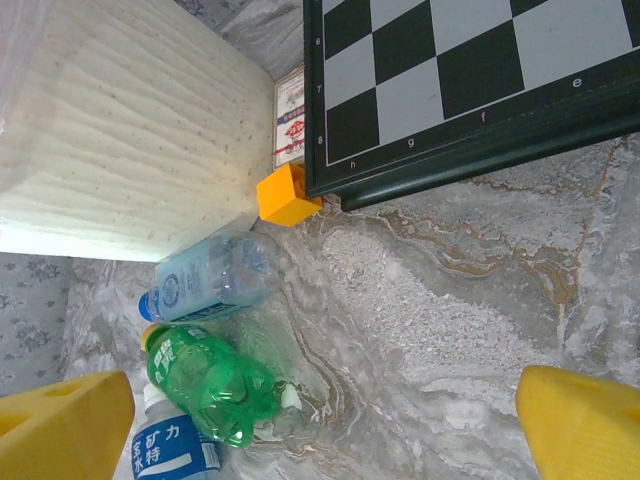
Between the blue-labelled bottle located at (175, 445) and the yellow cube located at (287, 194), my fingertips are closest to the yellow cube.
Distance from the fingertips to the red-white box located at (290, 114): 27 cm.
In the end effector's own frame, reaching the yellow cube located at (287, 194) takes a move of 3 cm left, 2 cm down and 21 cm forward.
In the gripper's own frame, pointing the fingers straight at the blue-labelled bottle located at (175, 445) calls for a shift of 11 cm left and 20 cm down.
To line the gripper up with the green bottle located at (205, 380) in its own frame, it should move 8 cm left and 14 cm down.
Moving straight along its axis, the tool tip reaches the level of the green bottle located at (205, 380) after 14 cm.
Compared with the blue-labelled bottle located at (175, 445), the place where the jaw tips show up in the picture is higher.
